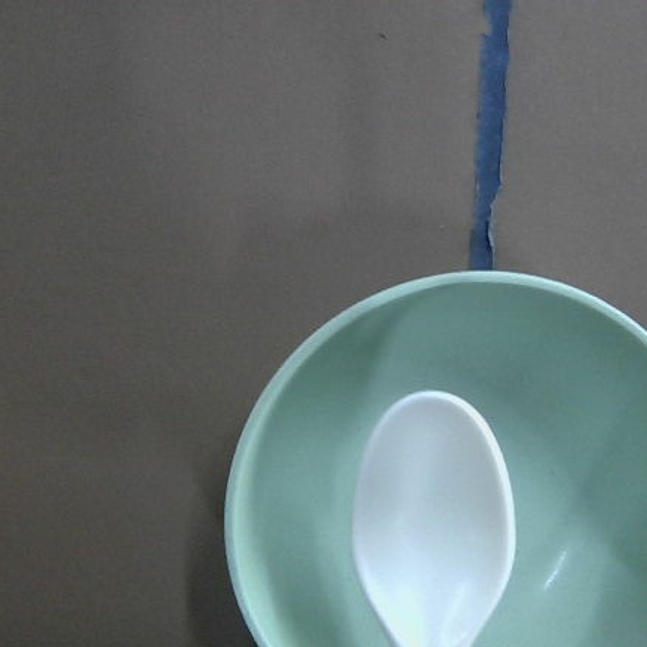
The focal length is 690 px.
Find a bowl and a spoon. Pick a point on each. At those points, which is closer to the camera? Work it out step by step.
Bowl: pixel (616, 444), depth ≈ 21.8 cm
Spoon: pixel (434, 512), depth ≈ 16.2 cm
Comparison: 16.2 < 21.8
Closer to the camera: spoon
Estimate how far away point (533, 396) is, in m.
0.227
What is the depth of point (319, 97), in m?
0.230
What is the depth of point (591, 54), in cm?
23.2
